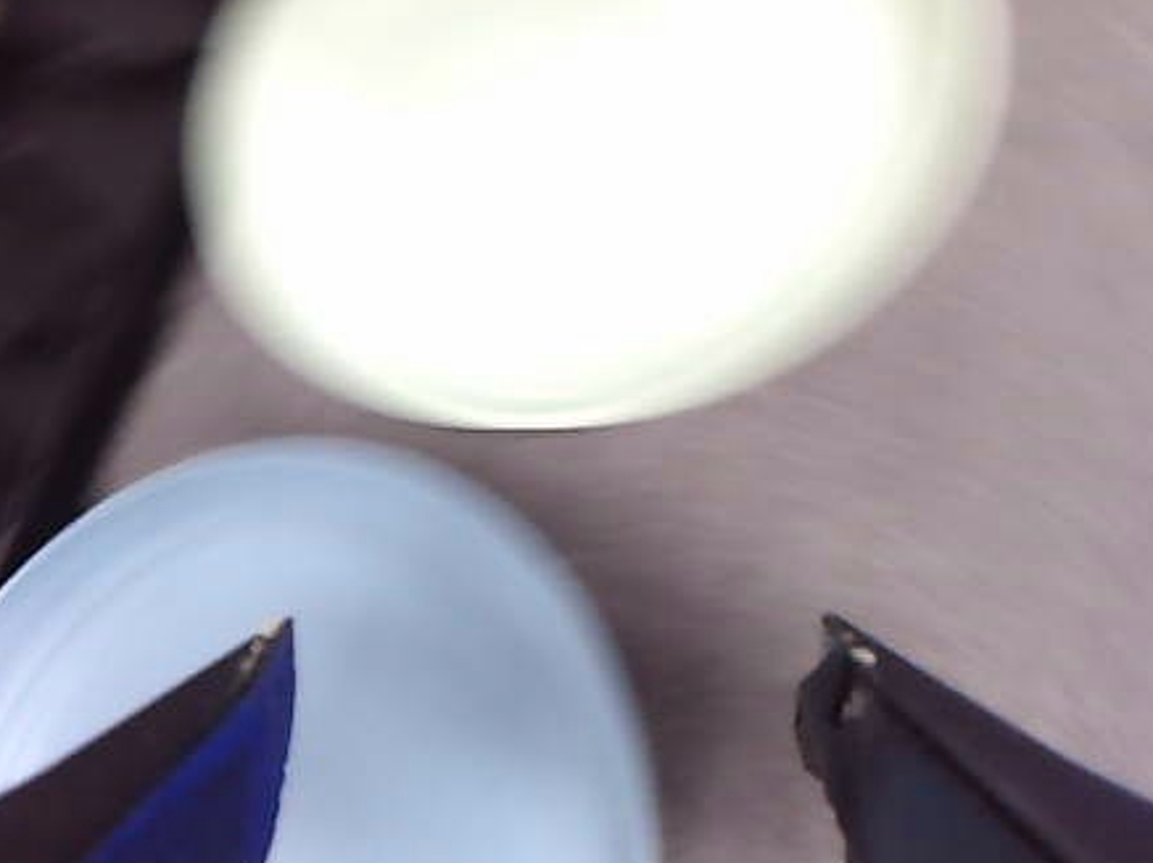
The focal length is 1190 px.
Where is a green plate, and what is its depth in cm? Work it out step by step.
Pixel: (589, 101)
Edges: (193, 106), (1006, 106)
Span in pixels = 1006 - 193 = 813 px
Physical span ≈ 23.2 cm
Distance = focal length · physical span / span in pixels = 1190 · 23.2 / 813 = 34.0 cm
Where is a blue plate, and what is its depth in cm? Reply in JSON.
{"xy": [407, 764], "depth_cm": 29.3}
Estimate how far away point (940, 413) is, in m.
0.279
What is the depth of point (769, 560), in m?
0.282
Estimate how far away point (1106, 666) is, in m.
0.253
